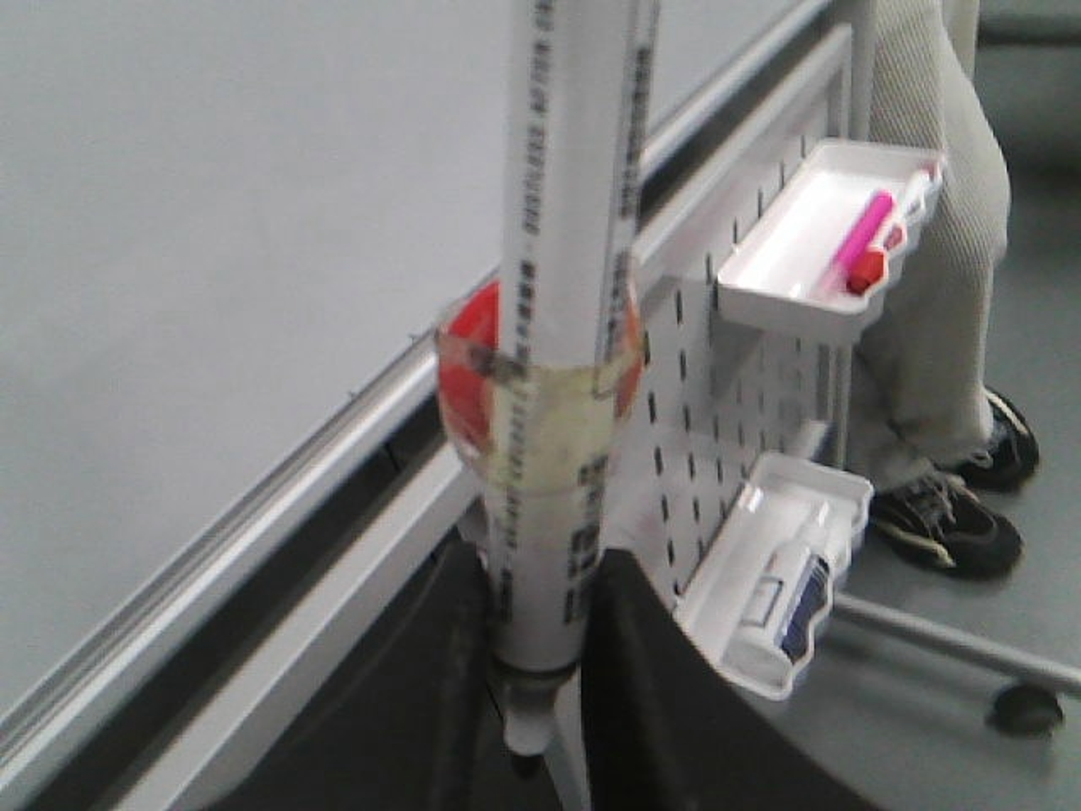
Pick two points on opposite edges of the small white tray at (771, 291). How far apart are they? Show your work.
Actual size ≈ 8.8 cm
Opposite edges: (772, 204), (899, 270)
Size in pixels = sqrt((899 - 772)^2 + (270 - 204)^2) = 143 px
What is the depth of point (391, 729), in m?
0.071
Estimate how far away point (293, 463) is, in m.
0.230
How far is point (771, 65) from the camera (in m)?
0.486
